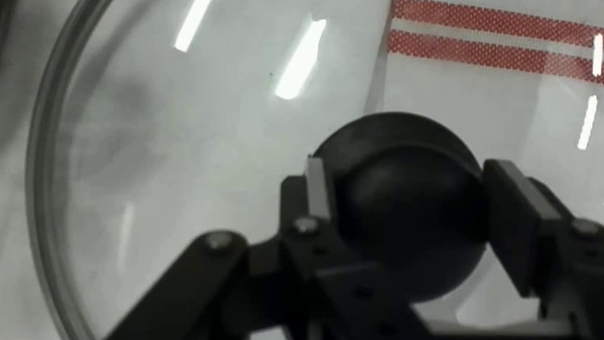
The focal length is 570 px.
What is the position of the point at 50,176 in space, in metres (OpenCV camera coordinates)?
(-0.090, 0.002, 0.205)

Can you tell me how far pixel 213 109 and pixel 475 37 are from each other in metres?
0.11

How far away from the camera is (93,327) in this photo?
0.22 m

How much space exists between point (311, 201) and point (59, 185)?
0.413ft

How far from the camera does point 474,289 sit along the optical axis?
239mm

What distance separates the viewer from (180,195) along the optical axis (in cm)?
22.5

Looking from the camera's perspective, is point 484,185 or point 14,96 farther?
point 14,96

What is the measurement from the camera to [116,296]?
0.742 ft

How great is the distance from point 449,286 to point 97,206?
13.7 cm

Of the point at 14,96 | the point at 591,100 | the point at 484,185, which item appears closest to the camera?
the point at 484,185

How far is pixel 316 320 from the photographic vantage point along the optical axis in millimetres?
107

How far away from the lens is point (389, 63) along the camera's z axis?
232 mm

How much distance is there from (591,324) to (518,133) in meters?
0.16

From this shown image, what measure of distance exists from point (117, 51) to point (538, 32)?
0.17 meters

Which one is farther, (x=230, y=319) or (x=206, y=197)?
(x=206, y=197)

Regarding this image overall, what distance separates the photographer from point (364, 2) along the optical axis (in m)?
0.23

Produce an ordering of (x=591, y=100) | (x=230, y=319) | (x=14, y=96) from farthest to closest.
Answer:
(x=591, y=100) > (x=14, y=96) > (x=230, y=319)

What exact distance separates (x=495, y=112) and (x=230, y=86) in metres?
0.11

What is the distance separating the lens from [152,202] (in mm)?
225

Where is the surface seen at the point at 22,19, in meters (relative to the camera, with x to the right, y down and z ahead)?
(-0.108, -0.059, 0.218)

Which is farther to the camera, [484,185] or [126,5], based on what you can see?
[126,5]

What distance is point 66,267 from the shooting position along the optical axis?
213 millimetres

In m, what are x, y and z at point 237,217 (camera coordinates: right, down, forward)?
(-0.026, 0.019, 0.227)
